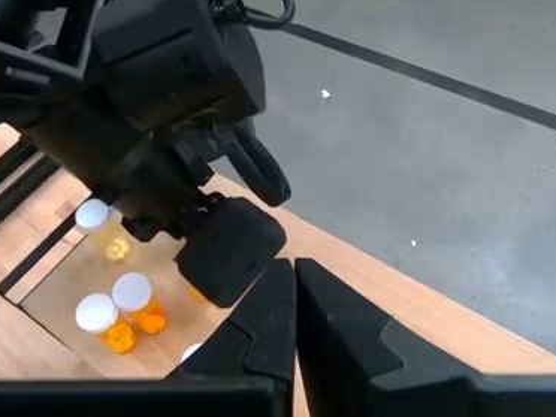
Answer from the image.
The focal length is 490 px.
Width-wise, the white cap at pixel column 132, row 286 comes in at 1.0 inches.
Seen from the camera, the white cap at pixel column 132, row 286 lies at a depth of 13.1 inches.
